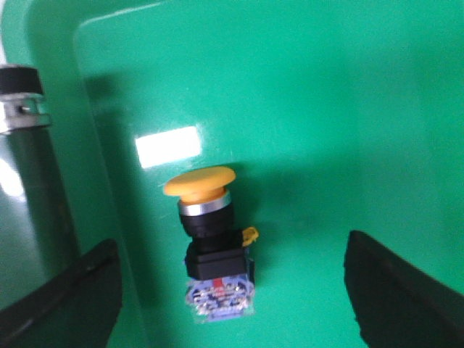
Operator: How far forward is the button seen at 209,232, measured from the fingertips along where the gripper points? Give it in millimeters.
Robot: ~60mm
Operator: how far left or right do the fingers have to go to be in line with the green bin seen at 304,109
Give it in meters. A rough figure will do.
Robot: 0.04m right
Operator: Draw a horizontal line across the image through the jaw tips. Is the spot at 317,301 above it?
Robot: nope
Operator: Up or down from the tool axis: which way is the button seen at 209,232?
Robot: down
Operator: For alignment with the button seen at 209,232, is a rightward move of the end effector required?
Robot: nope
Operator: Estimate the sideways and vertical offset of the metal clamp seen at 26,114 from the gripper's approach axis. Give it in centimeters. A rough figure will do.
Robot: 9cm left, 4cm up
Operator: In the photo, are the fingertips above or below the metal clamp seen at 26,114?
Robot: below
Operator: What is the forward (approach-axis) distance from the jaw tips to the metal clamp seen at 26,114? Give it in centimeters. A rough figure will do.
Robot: ~4cm
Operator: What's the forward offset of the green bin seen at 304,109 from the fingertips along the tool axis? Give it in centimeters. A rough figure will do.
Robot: ~10cm
